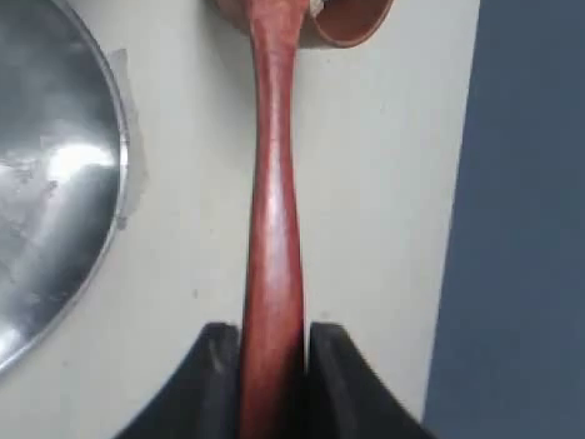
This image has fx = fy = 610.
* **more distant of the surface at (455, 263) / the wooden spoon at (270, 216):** The surface at (455, 263).
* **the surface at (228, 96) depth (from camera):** 35 centimeters.
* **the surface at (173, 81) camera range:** 32 centimeters.
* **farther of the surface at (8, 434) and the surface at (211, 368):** The surface at (8, 434).
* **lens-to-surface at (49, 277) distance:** 29 centimeters.
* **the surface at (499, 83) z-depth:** 61 centimeters.
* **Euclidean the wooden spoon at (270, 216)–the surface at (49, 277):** 21 centimeters.
